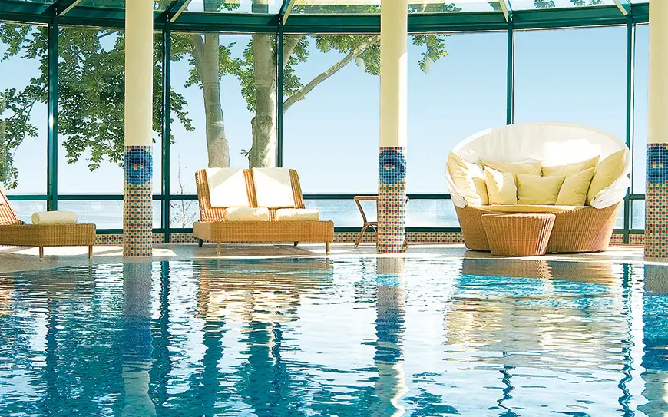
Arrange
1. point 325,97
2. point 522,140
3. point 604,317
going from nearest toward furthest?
point 604,317
point 522,140
point 325,97

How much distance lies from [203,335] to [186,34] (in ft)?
35.2

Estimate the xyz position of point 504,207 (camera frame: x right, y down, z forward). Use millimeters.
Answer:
(2019, -10, 12903)

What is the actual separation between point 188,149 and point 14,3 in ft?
12.0

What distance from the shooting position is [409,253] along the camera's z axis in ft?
41.6

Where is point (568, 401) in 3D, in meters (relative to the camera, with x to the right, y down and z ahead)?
(0.87, 0.72, 4.03)

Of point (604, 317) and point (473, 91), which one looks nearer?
point (604, 317)

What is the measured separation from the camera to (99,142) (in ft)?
52.7

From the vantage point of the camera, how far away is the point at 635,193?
1504 centimetres

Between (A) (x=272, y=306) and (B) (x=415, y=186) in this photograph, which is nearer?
(A) (x=272, y=306)

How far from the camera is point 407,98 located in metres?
13.2

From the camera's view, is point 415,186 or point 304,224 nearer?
point 304,224

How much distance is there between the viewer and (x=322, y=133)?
1894 centimetres

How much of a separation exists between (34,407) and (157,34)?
1193 cm

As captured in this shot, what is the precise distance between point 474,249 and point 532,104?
539 cm

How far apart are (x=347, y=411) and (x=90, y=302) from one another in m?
3.67

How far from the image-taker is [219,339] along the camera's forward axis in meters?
5.42

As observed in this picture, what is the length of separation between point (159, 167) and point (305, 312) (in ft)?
29.4

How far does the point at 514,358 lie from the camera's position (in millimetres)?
4988

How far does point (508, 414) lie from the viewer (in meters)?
3.80

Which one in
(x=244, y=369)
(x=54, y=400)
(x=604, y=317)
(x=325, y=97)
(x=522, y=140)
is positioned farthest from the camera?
(x=325, y=97)

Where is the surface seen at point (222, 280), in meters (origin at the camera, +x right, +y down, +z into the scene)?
(-0.94, 0.60, 8.84)

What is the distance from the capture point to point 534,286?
8524 millimetres
